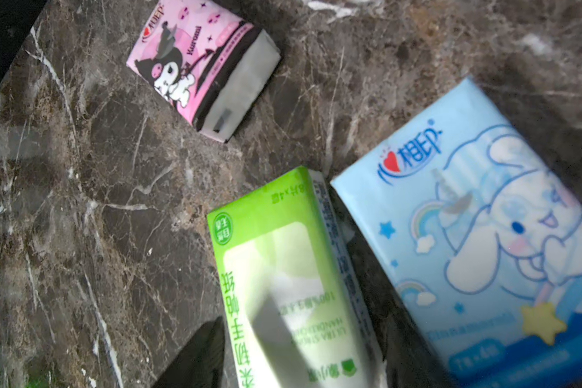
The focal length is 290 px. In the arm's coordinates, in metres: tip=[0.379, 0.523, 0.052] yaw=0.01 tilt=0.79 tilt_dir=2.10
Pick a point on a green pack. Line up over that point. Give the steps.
Green pack: pixel (286, 280)
Going straight down, the gripper lands at: (305, 329)
Offset right in the image ≈ -0.008 m
Offset up in the image ≈ 0.014 m
Image right, in the arm's axes = (cos(yaw), sin(yaw)) = (cos(0.01), sin(0.01)) = (1.000, 0.010)
Image up, in the arm's axes = (-sin(yaw), cos(yaw)) = (-0.010, 1.000)
Move = offset right × image right + offset up × image up = -0.008 × (1.000, 0.010) + 0.014 × (-0.010, 1.000) = (-0.008, 0.014) m
Target = tip + move = (0.379, 0.523) + (-0.008, 0.014) = (0.371, 0.537) m
Length of the move = √((-0.008)² + 0.014²) = 0.016 m
Lined up before the move (within 0.02 m)? 0.016 < 0.02, so yes
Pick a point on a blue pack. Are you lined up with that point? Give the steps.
Blue pack: pixel (495, 250)
Going straight down, the gripper lands at: (305, 329)
Offset right in the image ≈ 0.056 m
Offset up in the image ≈ 0.025 m
Image right, in the arm's axes = (cos(yaw), sin(yaw)) = (cos(0.01), sin(0.01)) = (1.000, 0.010)
Image up, in the arm's axes = (-sin(yaw), cos(yaw)) = (-0.010, 1.000)
Move = offset right × image right + offset up × image up = 0.056 × (1.000, 0.010) + 0.025 × (-0.010, 1.000) = (0.056, 0.026) m
Target = tip + move = (0.379, 0.523) + (0.056, 0.026) = (0.435, 0.549) m
Length of the move = √(0.056² + 0.026²) = 0.062 m
Lined up (within 0.02 m)? 0.062 ≥ 0.02, so no
